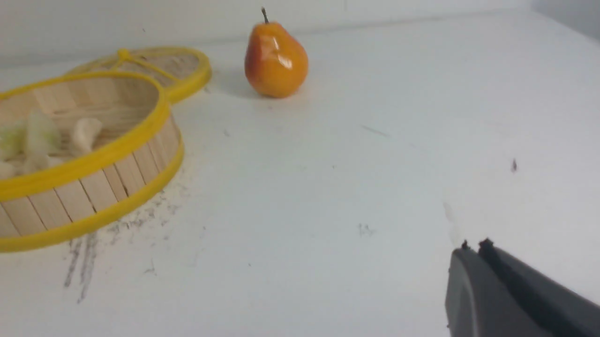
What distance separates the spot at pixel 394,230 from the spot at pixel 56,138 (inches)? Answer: 12.6 inches
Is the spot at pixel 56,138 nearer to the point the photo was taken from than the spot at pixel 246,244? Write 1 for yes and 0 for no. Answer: 0
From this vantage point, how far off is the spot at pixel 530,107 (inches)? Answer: 17.3 inches
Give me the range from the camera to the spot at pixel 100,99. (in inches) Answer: 18.2 inches
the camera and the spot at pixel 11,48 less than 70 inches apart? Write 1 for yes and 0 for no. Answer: 1
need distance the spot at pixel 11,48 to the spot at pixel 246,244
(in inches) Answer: 24.1 inches
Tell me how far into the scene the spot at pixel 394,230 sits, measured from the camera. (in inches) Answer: 12.7 inches
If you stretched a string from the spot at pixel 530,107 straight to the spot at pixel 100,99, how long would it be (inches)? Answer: 17.8 inches
